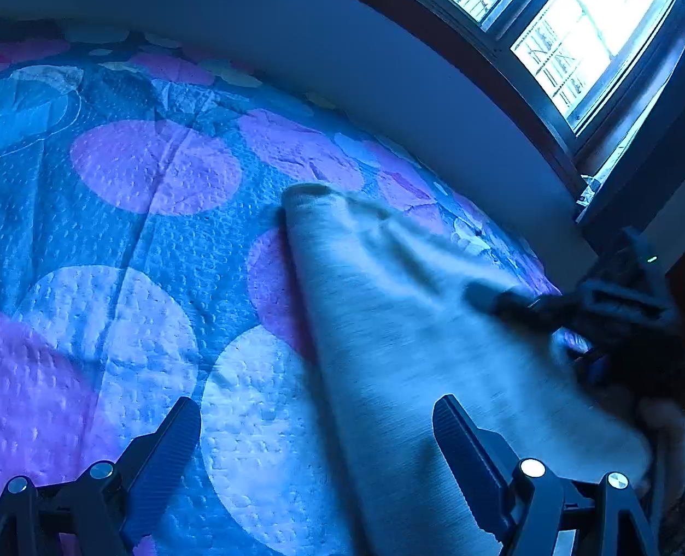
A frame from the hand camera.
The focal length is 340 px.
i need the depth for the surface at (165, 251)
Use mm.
154
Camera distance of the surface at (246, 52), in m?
0.468
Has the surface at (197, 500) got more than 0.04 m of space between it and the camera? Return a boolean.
true
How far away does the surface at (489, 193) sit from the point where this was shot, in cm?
80.8
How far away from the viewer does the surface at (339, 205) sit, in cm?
23.4
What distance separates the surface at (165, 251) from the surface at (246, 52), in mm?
498
